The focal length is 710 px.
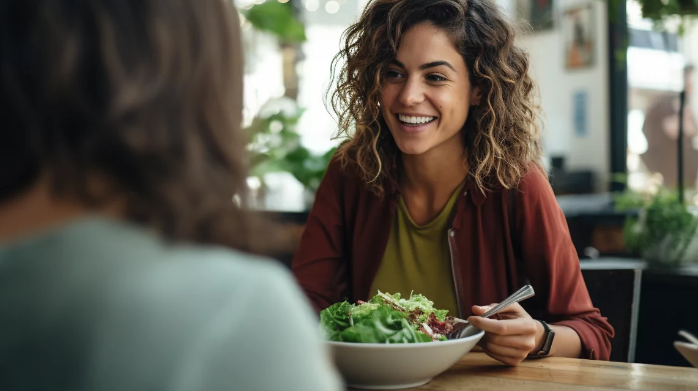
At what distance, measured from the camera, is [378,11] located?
177cm

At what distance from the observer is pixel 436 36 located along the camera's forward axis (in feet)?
5.51

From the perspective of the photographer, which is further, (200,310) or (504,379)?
(504,379)

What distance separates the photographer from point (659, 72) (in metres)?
4.14

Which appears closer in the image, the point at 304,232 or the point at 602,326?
the point at 602,326

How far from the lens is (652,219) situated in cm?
261

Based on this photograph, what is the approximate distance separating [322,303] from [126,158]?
1.19 m

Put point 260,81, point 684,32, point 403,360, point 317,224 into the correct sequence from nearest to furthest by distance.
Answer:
1. point 403,360
2. point 317,224
3. point 684,32
4. point 260,81

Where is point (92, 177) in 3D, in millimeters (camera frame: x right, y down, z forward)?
(-196, -14, 545)

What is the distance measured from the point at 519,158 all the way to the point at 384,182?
0.34 metres

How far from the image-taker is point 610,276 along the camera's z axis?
1.58 m

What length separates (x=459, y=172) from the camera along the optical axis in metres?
1.78

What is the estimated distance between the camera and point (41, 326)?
18.3 inches

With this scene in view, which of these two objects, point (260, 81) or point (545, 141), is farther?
point (260, 81)

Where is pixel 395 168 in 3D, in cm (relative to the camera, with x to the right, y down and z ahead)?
(12, -7, 184)

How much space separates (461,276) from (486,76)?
1.59ft

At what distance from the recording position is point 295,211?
168 inches

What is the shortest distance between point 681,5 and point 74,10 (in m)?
2.62

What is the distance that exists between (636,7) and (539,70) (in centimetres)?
220

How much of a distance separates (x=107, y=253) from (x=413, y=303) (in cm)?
79

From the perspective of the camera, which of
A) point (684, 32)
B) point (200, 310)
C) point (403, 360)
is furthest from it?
point (684, 32)

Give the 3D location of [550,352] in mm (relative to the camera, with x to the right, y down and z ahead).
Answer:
(380, 297, 1337)

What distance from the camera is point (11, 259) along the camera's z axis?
486 millimetres
